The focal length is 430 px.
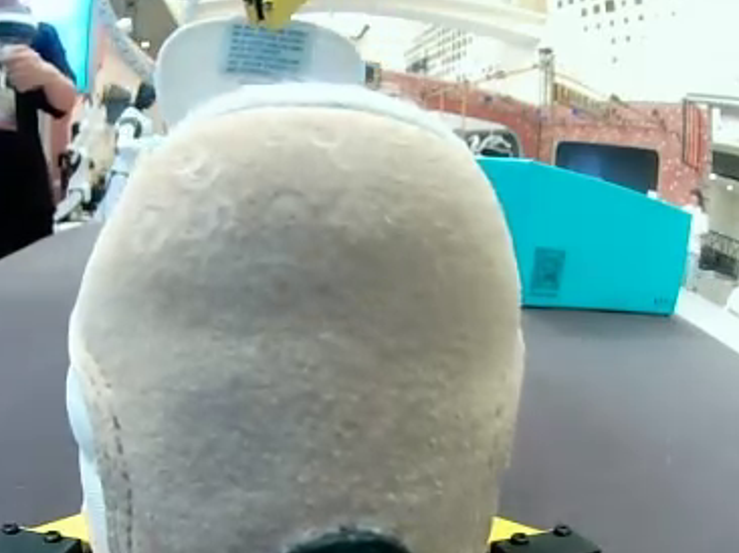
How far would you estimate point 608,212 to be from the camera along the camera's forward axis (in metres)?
0.404

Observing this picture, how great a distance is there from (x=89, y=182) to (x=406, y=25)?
218.96 inches

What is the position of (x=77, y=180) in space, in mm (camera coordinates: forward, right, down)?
(3716, -3019, -1185)

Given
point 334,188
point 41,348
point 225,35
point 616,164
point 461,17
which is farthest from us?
point 461,17

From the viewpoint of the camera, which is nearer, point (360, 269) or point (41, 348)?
point (360, 269)

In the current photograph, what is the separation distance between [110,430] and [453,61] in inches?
297.66

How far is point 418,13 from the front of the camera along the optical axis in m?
6.254

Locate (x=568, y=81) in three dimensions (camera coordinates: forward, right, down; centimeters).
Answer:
(556.6, 314.0, -307.4)

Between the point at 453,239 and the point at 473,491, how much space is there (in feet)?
0.116

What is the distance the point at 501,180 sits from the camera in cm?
41.7

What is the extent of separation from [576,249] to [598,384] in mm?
186

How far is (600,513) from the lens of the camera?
0.455 ft

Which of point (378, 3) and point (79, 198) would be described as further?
point (378, 3)

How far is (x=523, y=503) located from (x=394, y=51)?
7608 millimetres

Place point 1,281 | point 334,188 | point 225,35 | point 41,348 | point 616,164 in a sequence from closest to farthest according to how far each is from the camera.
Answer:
1. point 334,188
2. point 225,35
3. point 41,348
4. point 1,281
5. point 616,164

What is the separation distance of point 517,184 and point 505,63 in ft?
22.943

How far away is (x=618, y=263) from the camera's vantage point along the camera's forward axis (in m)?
0.425

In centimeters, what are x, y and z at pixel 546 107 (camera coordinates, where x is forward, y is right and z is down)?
(601.5, 287.2, -274.4)

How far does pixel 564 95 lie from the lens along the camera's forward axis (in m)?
5.764

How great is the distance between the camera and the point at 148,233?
0.157ft

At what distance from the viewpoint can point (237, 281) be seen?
0.047 metres

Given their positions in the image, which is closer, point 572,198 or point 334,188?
point 334,188

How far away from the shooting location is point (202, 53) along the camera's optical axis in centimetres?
11.2
